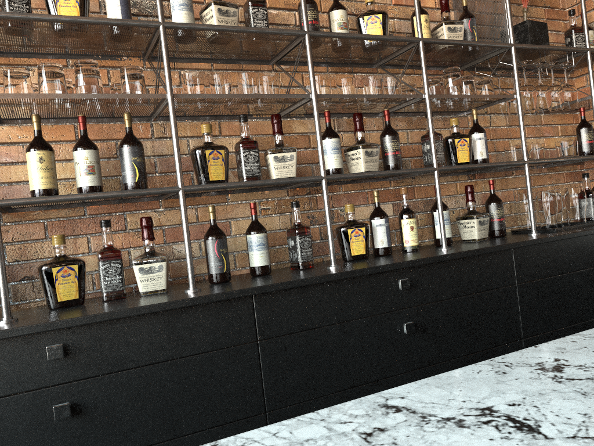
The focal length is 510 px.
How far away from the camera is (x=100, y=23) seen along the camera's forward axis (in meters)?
1.68

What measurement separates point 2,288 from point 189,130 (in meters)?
0.96

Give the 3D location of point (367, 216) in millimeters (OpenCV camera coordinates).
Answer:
(345, -33, 2521)

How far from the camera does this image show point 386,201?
2.58 meters

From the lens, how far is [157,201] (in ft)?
6.87

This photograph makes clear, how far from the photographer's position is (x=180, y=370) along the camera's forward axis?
1623 millimetres

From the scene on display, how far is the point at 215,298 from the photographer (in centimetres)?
165

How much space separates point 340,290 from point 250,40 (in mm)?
1041

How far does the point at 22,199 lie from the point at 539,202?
2328 mm

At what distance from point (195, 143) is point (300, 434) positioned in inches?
71.7

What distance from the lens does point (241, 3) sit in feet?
7.53

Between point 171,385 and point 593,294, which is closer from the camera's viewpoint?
point 171,385

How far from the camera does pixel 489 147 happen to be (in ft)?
9.48

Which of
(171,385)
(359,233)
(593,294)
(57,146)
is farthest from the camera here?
(593,294)

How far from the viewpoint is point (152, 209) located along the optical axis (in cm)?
210

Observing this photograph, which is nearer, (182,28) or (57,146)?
(182,28)

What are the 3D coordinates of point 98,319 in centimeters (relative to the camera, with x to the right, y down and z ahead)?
(-58, 28, 149)

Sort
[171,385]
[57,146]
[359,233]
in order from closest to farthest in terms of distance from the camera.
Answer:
[171,385] → [57,146] → [359,233]

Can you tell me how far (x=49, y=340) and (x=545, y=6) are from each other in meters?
3.24

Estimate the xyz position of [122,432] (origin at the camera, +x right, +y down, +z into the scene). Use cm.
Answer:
(-52, 63, 154)

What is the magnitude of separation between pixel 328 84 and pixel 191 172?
68 cm

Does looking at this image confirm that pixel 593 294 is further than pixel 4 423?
Yes

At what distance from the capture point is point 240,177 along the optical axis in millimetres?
2039
